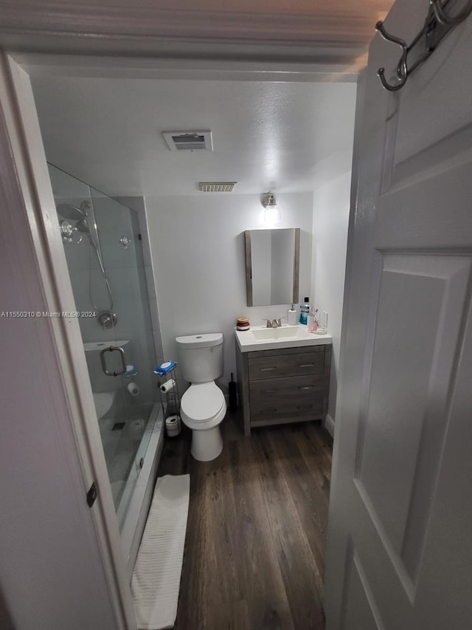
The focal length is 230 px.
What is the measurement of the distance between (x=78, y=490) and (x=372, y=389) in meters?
0.83

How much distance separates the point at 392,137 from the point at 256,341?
1529 mm

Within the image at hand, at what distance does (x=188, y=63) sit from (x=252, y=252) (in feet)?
5.38

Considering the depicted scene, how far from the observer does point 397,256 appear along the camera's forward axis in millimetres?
444

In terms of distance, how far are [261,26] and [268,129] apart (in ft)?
1.98

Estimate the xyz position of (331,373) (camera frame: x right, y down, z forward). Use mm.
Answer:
(802, 489, 1897)

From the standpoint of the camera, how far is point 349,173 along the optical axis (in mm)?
1558

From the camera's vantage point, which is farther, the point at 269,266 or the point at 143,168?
the point at 269,266

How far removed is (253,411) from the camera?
75.4 inches

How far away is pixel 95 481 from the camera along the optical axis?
0.69m

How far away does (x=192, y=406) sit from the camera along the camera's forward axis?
68.5 inches

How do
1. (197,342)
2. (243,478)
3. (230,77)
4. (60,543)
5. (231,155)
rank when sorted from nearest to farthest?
(230,77), (60,543), (231,155), (243,478), (197,342)

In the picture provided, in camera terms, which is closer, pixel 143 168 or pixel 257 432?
pixel 143 168

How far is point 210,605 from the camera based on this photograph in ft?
3.37

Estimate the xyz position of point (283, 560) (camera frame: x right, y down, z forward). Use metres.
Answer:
(0.25, 1.27, 1.17)

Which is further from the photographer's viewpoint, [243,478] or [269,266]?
[269,266]

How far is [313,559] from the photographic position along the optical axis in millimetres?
1168

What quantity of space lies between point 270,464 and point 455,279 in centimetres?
182

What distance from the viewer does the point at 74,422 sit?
0.60 metres

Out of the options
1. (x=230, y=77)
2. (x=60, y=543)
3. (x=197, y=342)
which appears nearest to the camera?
(x=230, y=77)

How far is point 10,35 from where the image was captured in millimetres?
413

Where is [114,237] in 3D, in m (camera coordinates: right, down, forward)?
(-0.91, -0.58, 1.70)

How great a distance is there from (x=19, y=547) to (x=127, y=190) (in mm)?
1967
